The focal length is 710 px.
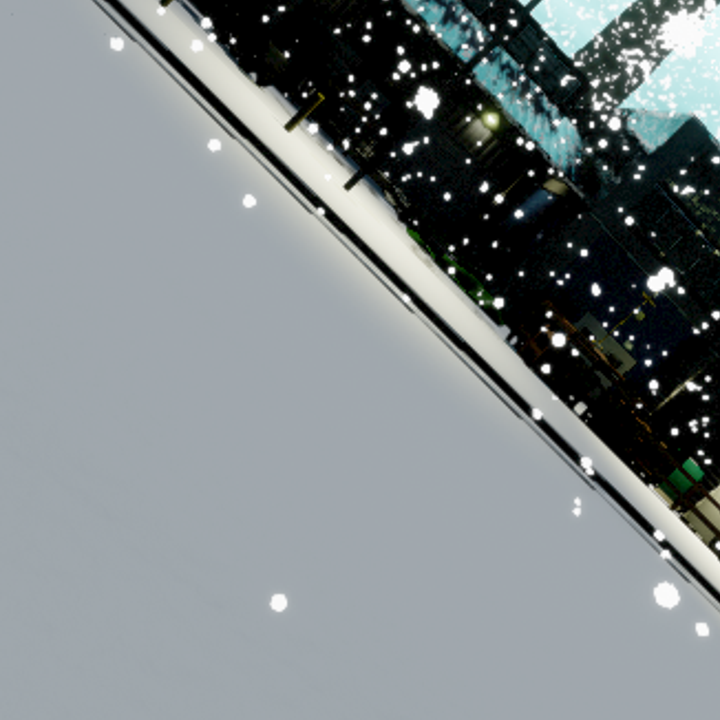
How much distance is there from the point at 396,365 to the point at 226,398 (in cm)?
466

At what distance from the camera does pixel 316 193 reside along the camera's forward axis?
12.7m

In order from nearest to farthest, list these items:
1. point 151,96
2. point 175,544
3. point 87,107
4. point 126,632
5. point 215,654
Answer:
point 126,632 → point 215,654 → point 175,544 → point 87,107 → point 151,96

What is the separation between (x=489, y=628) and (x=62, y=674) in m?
3.77

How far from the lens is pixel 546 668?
238 inches

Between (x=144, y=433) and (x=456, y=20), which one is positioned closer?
(x=144, y=433)

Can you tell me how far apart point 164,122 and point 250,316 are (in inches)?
161

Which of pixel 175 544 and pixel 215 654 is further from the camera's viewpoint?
pixel 175 544

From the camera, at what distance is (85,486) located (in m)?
3.24

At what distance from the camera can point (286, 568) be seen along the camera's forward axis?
4050 mm

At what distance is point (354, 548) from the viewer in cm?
485

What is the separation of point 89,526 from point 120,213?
3.29 metres

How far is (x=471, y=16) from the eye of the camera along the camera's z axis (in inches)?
1145

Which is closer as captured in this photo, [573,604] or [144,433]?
[144,433]

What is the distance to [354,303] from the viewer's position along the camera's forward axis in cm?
1000

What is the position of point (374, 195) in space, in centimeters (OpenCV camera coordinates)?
(51, -582, 2403)

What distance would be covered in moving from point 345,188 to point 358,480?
41.3 feet

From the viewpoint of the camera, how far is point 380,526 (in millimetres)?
5394

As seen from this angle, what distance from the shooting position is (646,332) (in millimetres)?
27379

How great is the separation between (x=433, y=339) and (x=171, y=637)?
10.3 meters

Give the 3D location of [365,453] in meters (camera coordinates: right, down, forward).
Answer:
(0.05, 0.74, 6.19)

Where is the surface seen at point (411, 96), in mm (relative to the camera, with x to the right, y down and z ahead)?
(2378, -12075, 30595)

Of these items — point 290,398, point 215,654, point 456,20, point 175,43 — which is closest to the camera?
point 215,654
